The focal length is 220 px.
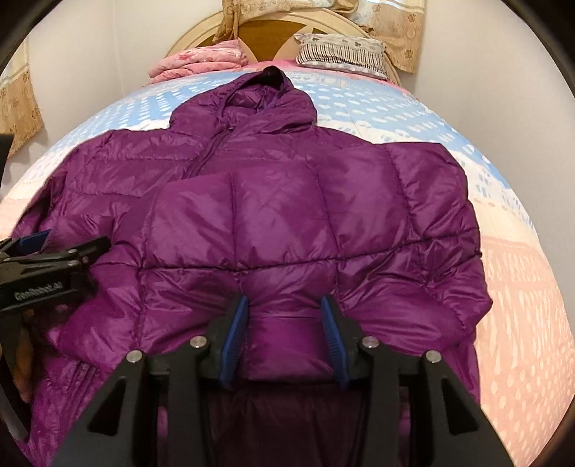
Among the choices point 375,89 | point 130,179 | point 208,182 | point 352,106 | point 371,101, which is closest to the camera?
point 208,182

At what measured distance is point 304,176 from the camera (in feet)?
0.469

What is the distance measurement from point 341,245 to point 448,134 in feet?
1.710

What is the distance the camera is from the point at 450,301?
0.101 metres

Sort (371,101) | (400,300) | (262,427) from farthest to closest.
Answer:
(371,101)
(400,300)
(262,427)

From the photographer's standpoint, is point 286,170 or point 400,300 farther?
point 286,170

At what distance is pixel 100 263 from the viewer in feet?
0.351

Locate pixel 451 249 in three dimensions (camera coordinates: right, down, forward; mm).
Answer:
(111, 3, 113)

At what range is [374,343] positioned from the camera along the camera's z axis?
7.0cm

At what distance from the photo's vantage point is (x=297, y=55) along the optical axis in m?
1.062

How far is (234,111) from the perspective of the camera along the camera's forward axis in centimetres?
27.9

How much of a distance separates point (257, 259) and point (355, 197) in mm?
71

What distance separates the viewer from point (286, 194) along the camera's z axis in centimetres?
13.3

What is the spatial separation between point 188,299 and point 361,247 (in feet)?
0.314

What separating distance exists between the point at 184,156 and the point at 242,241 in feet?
0.449

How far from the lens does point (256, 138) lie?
21.5cm

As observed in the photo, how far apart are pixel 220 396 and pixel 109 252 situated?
0.115 m

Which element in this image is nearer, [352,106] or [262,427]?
[262,427]

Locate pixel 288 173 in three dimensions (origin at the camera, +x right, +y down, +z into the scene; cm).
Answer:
(0.5, -4.8, 14.4)

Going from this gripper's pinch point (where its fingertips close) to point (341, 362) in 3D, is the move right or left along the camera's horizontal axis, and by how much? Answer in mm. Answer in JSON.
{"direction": "right", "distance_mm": 20}

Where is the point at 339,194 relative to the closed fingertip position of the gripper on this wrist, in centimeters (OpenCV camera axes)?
(3.5, -6.8, 0.4)

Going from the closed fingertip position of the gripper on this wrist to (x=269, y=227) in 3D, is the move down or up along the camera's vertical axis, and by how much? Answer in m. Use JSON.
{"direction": "up", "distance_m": 0.046}

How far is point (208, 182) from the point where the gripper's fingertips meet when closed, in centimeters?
9.4

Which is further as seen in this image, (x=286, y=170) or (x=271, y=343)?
(x=286, y=170)

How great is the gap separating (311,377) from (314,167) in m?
0.132

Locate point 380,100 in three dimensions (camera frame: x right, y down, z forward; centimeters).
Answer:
(27.4, -40.3, 47.5)

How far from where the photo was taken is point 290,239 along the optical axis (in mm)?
119
